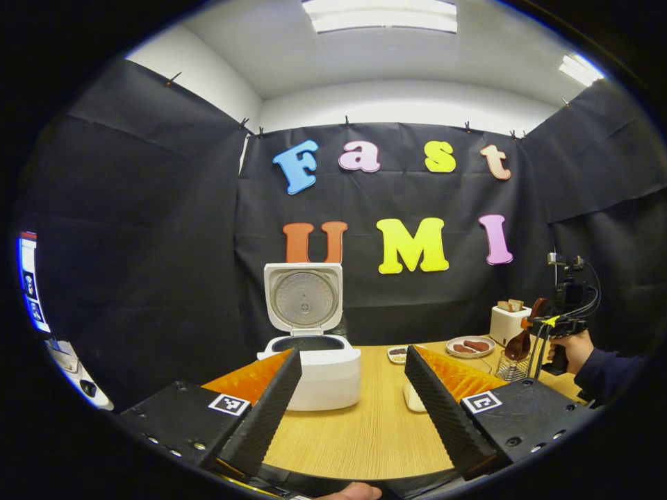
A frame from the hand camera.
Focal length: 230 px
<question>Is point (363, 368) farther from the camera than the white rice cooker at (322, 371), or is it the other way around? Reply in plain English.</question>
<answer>Farther: point (363, 368)</answer>
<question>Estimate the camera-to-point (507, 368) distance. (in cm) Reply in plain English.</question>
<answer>About 37.6 centimeters from the camera.</answer>
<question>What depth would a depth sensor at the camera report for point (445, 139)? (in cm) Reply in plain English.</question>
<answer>The camera is 99.1 centimeters from point (445, 139).</answer>
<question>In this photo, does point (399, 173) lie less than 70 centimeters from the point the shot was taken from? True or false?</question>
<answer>false</answer>
